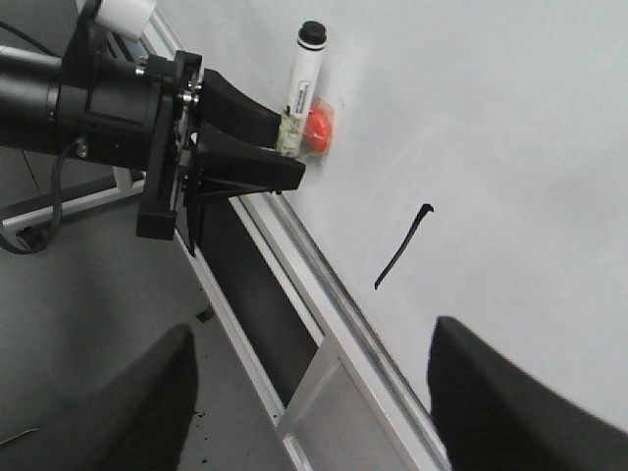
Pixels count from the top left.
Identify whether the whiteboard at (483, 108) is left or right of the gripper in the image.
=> I'm going with right.
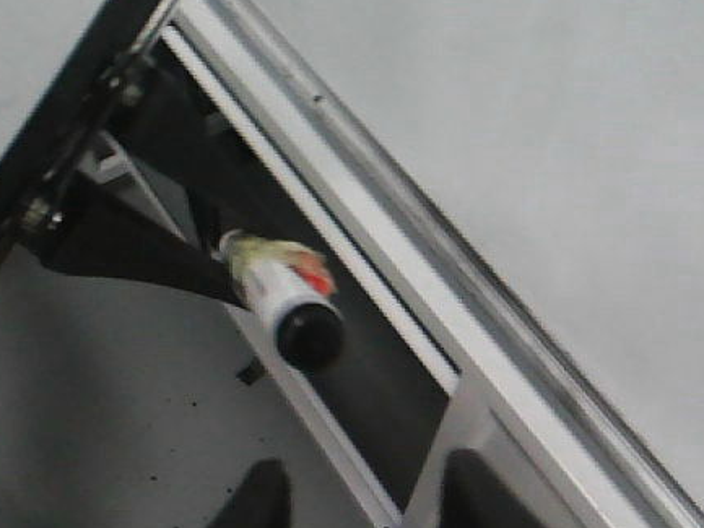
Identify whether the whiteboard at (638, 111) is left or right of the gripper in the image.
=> I'm going with right.
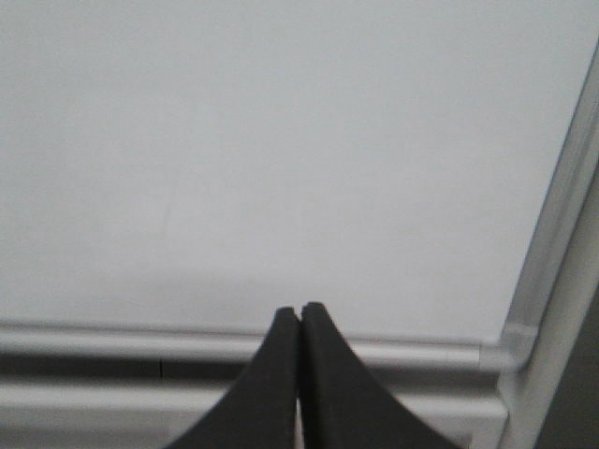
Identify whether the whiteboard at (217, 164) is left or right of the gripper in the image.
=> I'm going with left.
